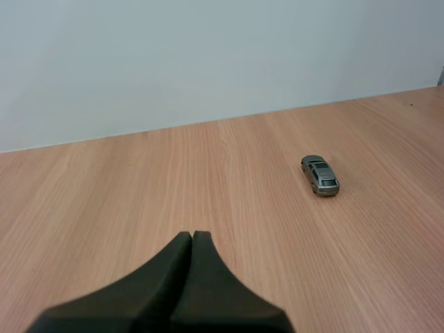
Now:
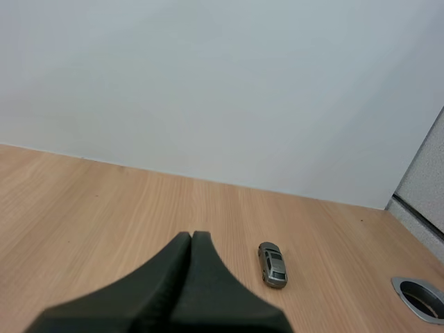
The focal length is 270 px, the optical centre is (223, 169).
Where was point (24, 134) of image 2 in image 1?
[49, 133]
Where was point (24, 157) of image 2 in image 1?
[57, 153]
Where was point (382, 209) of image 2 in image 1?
[434, 85]
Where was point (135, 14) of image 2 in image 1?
out of view
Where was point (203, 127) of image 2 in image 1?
[207, 62]
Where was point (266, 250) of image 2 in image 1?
[310, 163]
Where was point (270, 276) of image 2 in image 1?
[319, 186]
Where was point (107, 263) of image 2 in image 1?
[157, 219]
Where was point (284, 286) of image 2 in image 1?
[338, 191]
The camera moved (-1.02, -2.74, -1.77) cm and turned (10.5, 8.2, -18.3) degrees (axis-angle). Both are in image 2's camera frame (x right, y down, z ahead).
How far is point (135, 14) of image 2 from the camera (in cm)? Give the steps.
Same point in image 1: out of view, so can't triangulate
Depth: about 37.7 cm
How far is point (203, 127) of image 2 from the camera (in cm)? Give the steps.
Same point in image 1: (207, 62)
Lens distortion: small
Corrected for the turn = (207, 62) rotated by (-10.5, -8.2, 18.3) degrees = (196, 109)
Shift in y = 109 - 127 = -18 px
Pixels from centre = 109 - 169 = -60 px
Depth = (focal length * move down - pixels from centre * move ahead) / shift = (270 * (-2.74) - (-60) * (-1.77)) / (-18) = (-739.8 - 106.2) / (-18) = -846 / (-18) = 47.0 cm
